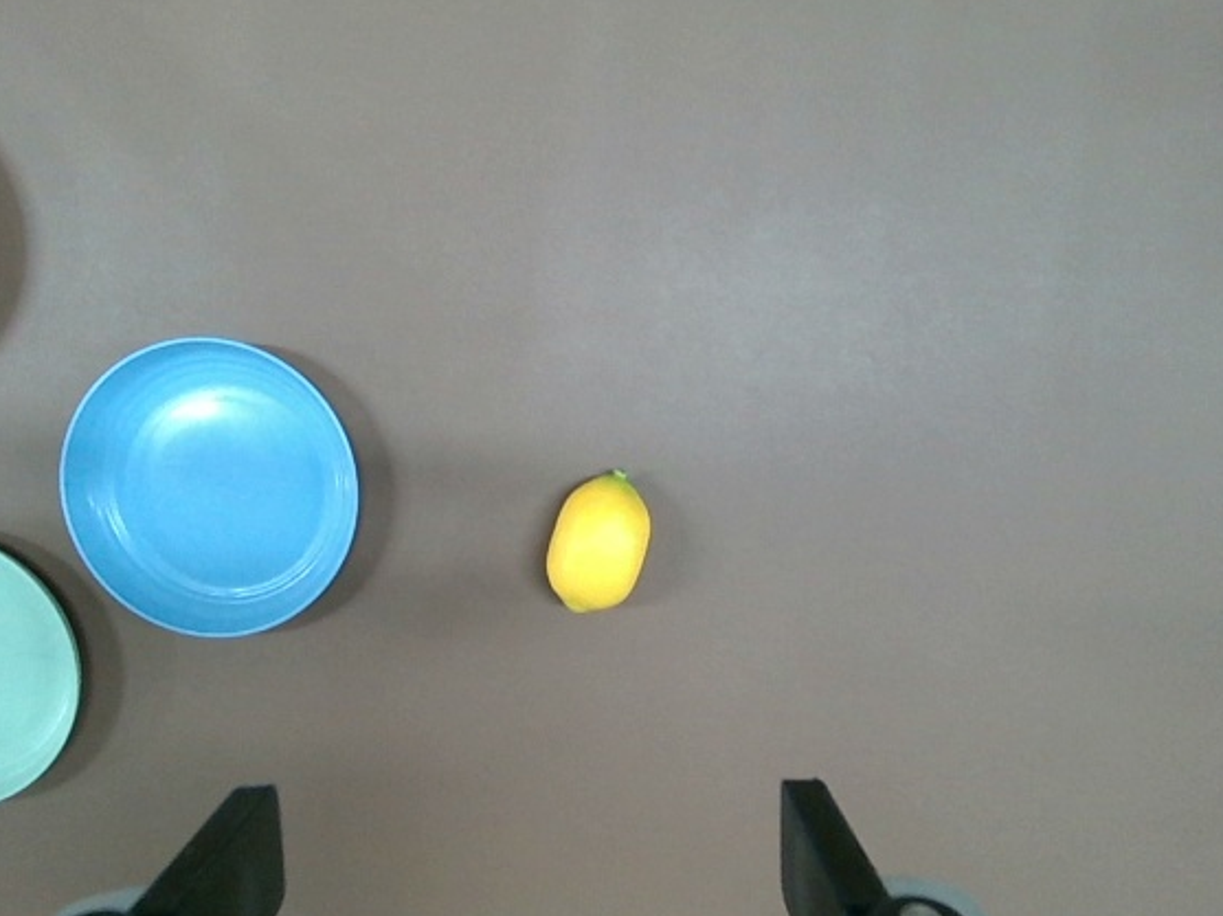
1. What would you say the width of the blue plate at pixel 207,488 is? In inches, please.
7.9
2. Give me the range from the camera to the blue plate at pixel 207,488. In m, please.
0.577
